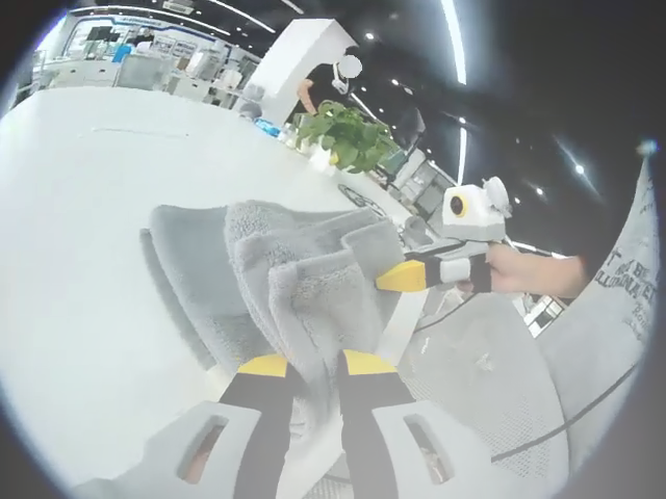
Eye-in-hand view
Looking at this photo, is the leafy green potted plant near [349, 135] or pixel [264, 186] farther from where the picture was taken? the leafy green potted plant near [349, 135]
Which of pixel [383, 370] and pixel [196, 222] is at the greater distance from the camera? pixel [196, 222]
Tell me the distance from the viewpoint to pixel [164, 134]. 32.0 cm
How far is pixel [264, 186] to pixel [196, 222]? 23.1 cm
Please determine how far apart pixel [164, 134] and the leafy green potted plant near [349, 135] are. 57.8 cm
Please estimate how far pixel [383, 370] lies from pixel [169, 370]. 13.1 cm
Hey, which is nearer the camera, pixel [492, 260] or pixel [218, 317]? pixel [218, 317]
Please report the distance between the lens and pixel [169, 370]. 10.2 cm
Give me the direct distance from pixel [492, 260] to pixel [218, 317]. 27.3 cm
